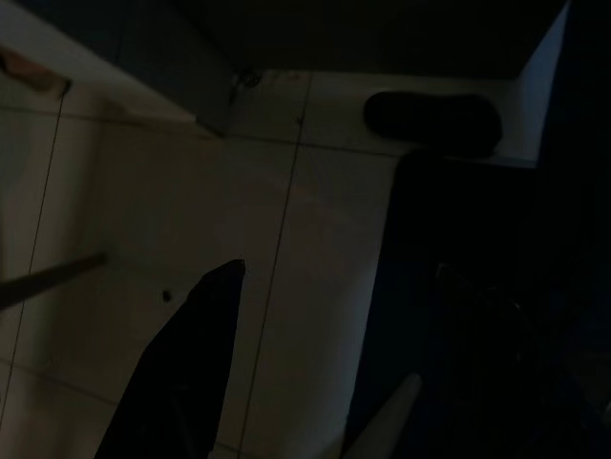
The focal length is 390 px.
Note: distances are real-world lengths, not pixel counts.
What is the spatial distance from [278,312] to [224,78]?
438 millimetres

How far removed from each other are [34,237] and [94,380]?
351mm

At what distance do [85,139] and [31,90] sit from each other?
20.2 centimetres

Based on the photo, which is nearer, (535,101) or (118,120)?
(535,101)

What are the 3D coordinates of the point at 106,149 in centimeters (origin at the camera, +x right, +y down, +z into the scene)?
(-44.5, -17.5, 85.3)

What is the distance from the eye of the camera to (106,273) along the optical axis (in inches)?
33.15

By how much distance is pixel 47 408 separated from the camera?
0.870 m

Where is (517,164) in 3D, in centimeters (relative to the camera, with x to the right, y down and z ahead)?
(32.5, -10.0, 60.5)

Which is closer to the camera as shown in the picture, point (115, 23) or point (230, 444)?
point (115, 23)

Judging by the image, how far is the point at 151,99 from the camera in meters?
0.607

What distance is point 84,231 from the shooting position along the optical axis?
860 mm

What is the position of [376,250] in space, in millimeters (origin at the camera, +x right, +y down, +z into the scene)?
(114, 35, 664)

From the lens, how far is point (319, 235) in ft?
2.278

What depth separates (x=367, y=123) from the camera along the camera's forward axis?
65.9 cm

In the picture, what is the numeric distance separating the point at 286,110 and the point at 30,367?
0.814 metres

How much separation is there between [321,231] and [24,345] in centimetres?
74.8

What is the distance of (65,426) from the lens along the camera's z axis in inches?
33.75

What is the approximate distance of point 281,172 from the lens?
719mm

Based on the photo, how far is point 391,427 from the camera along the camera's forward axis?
489 millimetres

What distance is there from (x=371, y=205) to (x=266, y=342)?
1.033 ft

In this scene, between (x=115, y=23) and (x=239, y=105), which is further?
(x=239, y=105)
